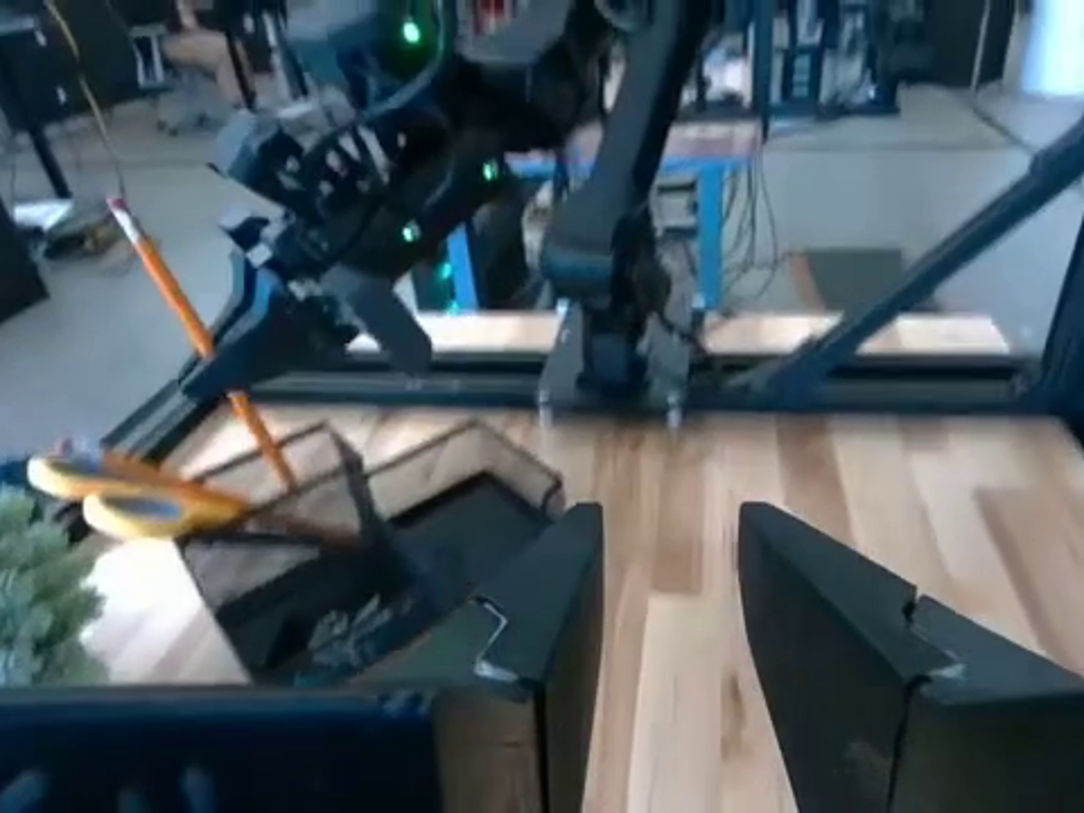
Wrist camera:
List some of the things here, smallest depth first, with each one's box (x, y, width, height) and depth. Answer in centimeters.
1. orange-handled scissors: [27, 452, 330, 92], 34.4 cm
2. black mesh pen holder: [181, 422, 384, 265], 45.7 cm

